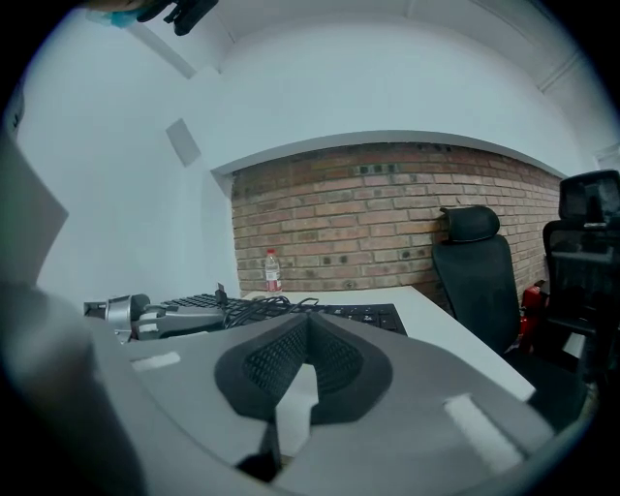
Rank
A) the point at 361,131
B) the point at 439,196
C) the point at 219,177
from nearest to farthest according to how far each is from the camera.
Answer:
the point at 361,131 < the point at 439,196 < the point at 219,177

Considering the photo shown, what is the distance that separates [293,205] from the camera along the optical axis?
767 mm

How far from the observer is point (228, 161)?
653mm

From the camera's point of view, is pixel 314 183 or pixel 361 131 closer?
pixel 361 131

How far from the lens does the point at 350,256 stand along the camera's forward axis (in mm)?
716

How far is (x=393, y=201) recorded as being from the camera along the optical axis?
2.176 ft

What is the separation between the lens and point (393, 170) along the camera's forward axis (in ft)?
2.148

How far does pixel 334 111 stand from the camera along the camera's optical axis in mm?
540

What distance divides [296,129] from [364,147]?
0.369 metres

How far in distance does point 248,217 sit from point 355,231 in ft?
1.996

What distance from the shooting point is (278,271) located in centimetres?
71.8

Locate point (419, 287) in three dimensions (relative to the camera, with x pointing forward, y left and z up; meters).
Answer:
(0.644, -0.569, -0.221)

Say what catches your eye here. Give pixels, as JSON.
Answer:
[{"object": "keyboard", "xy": [368, 313]}]

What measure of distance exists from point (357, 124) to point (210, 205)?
0.845 m

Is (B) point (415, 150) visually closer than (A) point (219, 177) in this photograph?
Yes

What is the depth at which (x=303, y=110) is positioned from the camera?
22.13 inches

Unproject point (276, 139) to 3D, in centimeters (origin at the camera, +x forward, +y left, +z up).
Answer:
(60.0, 16.1, 49.8)

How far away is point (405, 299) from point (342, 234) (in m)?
0.411
